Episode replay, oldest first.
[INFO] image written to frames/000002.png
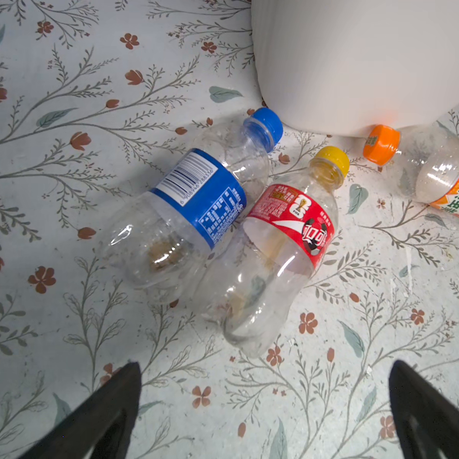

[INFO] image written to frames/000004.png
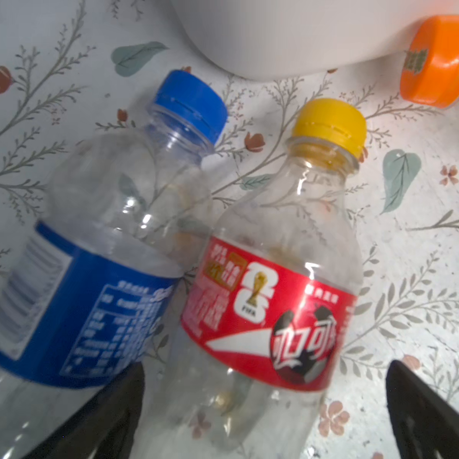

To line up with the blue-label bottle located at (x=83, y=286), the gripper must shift left.
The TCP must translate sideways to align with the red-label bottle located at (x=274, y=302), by 4 mm to the right.
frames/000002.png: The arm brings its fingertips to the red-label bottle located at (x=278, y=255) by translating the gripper 11 mm to the right, 3 mm up and 76 mm forward.
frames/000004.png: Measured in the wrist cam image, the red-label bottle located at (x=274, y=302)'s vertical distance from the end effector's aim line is 36 mm up.
